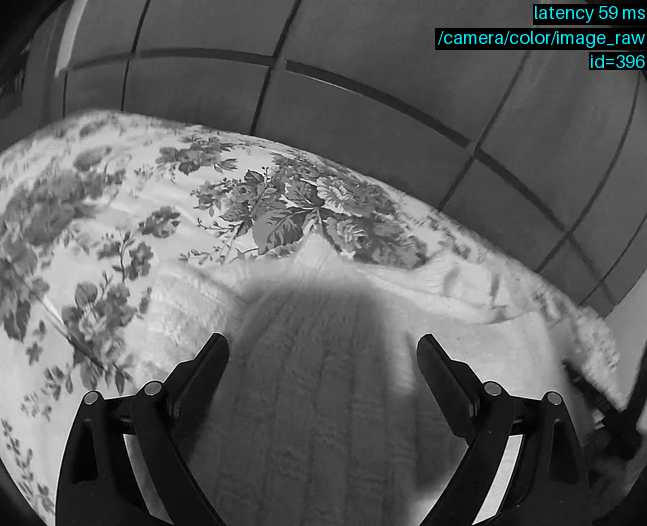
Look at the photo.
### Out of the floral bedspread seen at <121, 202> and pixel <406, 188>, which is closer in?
the floral bedspread seen at <121, 202>

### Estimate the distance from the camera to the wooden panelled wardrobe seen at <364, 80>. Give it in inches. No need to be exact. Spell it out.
thirteen inches

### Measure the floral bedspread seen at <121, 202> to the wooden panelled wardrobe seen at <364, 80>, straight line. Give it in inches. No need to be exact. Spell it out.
fifteen inches

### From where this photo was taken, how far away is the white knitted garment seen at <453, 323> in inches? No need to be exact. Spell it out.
seven inches

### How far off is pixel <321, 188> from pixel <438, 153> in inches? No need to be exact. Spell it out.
eleven inches

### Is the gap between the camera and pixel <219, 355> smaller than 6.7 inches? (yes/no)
yes

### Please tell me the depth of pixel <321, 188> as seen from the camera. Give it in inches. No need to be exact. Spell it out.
eleven inches

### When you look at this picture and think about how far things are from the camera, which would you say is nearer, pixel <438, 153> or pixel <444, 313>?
pixel <444, 313>

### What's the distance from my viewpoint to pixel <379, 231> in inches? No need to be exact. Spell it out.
ten inches

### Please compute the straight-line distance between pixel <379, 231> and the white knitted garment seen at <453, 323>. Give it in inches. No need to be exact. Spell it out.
five inches

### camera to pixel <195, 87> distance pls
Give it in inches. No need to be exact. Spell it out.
fourteen inches

